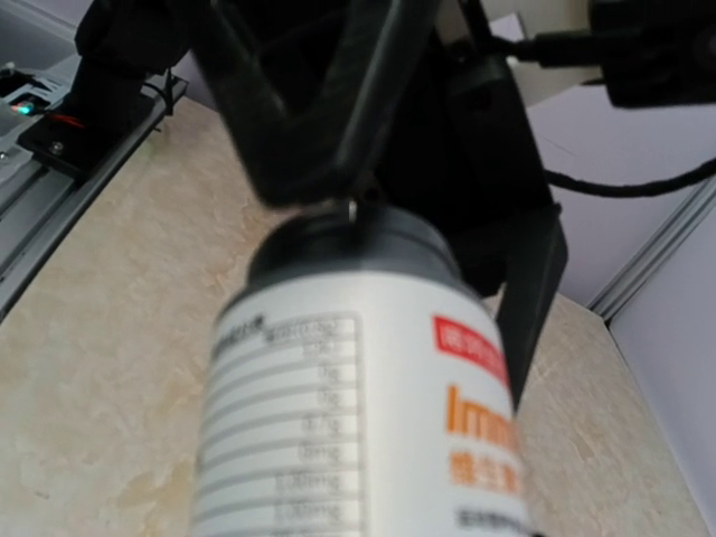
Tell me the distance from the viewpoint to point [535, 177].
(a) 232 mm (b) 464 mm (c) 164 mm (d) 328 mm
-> c
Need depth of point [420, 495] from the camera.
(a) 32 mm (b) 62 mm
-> b
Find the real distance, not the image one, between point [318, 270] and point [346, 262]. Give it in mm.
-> 4 mm
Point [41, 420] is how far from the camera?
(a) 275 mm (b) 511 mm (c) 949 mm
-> a
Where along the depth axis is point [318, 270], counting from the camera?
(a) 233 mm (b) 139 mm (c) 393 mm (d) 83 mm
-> d
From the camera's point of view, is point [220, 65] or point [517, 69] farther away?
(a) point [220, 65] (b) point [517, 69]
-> b
